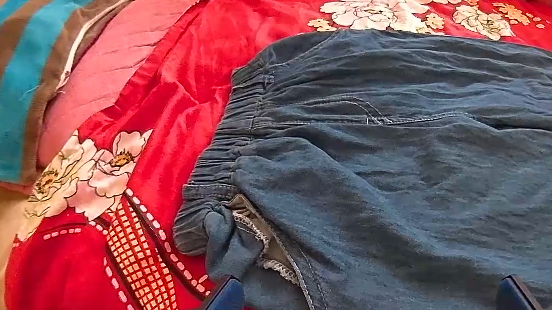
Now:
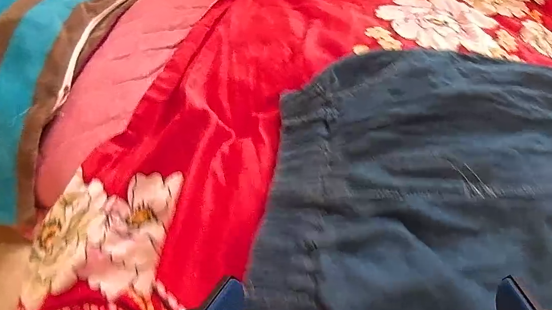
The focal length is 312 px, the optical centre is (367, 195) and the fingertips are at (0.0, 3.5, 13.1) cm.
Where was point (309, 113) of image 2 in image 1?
[252, 80]
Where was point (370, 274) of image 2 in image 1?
[275, 166]
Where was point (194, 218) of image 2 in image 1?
[158, 153]
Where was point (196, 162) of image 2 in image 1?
[164, 117]
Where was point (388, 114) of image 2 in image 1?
[308, 72]
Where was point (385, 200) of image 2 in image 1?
[297, 126]
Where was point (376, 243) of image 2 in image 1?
[284, 149]
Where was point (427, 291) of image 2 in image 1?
[317, 176]
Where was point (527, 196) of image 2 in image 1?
[422, 123]
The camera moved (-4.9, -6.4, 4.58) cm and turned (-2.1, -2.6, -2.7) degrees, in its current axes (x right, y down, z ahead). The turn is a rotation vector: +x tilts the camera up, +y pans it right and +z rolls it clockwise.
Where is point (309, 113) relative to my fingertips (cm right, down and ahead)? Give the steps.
Match in image 1: (252, 80)
Lens distortion: too large to triangulate
Depth by eye ~ 22.1 cm
Right of the camera ~ -4.3 cm
Down from the camera ~ -6.0 cm
From the fingertips = (right, down, depth) - fingertips = (-4.3, -6.0, 22.1) - (0.0, 3.5, 13.1) = (-4.3, -9.5, 9.0) cm
Would the fingertips close on that exact spot? no
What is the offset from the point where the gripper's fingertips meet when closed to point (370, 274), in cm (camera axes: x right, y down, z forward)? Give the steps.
Match in image 1: (275, 166)
Lens distortion: small
Without the rotation = (275, 166) rotated by (2.1, 2.6, 2.7) degrees = (292, 151)
Disparity in y = 151 - 274 = -123 px
Pixels from centre = 151 - 195 = -44 px
Depth = (focal length * move down - pixels from centre * move ahead) / disparity = (312 * (-6.4) - (-44) * 4.58) / (-123) = (-1996.8 - (-201.52)) / (-123) = -1795.28 / (-123) = 14.6 cm
Right of the camera = (x - centre x) * depth / focal length = (370 - 367) * 14.6 / 312 = 0.1 cm
Down from the camera = (y - centre y) * depth / focal length = (274 - 195) * 14.6 / 312 = 3.7 cm
From the fingertips = (right, down, depth) - fingertips = (0.1, 3.7, 14.6) - (0.0, 3.5, 13.1) = (0.1, 0.2, 1.5) cm
Would the fingertips close on that exact spot? maybe
